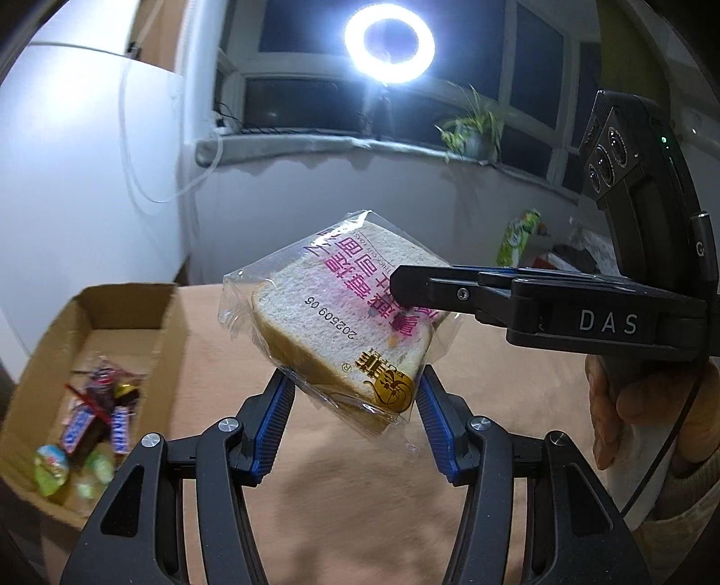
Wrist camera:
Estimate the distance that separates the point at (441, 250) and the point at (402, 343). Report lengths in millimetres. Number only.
878
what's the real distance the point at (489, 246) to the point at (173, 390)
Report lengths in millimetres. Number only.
1073
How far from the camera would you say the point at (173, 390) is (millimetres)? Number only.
207
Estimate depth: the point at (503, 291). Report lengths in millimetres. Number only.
76
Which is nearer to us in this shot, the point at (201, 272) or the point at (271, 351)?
point at (271, 351)
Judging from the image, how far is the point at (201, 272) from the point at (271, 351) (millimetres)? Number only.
804
